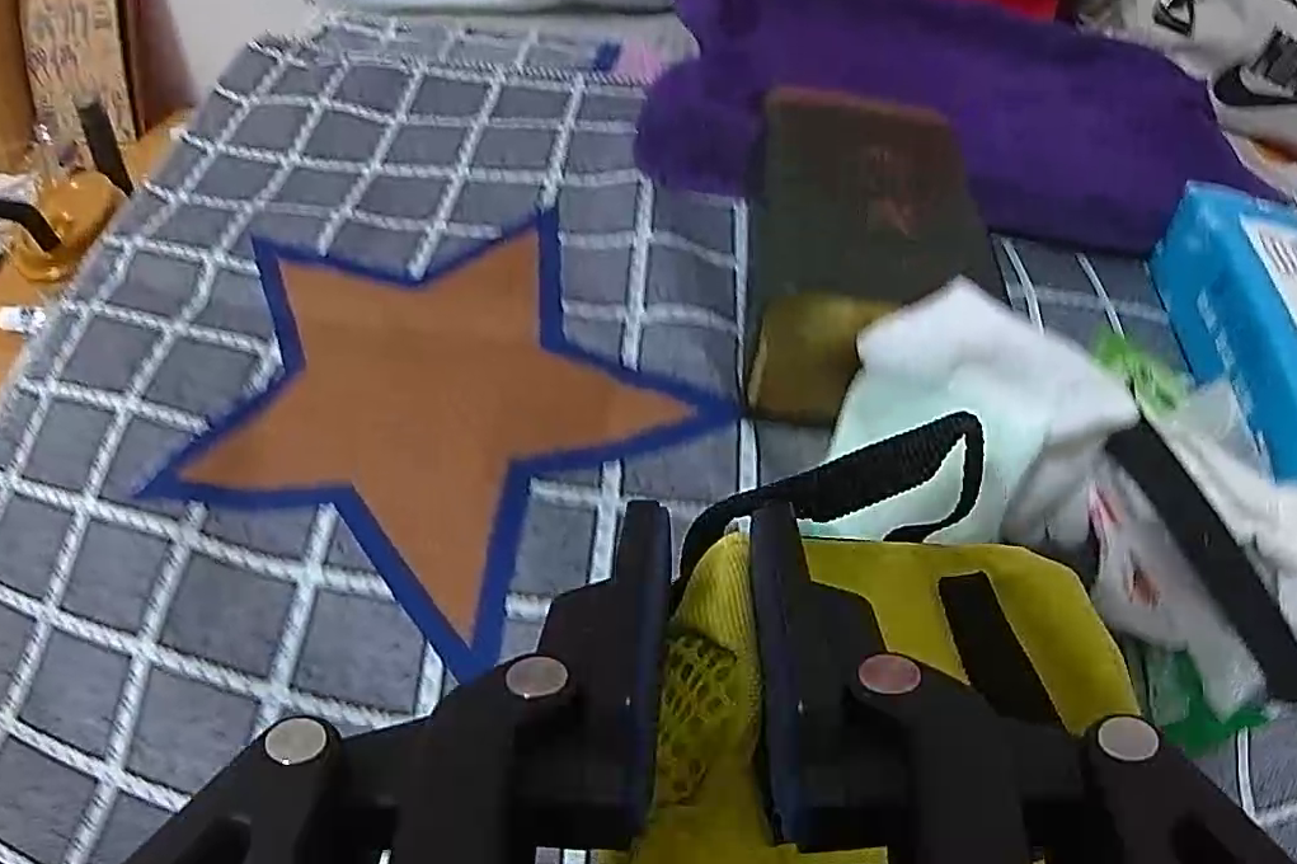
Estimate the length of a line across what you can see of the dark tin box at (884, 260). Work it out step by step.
Actual size ~ 7.8 cm
Endpoints: (750, 255), (991, 265)
Apparent size = sqrt((991 - 750)**2 + (265 - 255)**2) = 241 px
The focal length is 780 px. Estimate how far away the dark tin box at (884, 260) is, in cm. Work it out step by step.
Depth = focal length * actual size / apparent size = 780 * 7.8 / 241 = 25.2 cm
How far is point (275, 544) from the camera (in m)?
0.203
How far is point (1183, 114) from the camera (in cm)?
43.0
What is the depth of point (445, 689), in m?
0.185
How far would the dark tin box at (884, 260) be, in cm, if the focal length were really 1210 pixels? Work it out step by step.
Depth = focal length * actual size / apparent size = 1210 * 7.8 / 241 = 39.2 cm
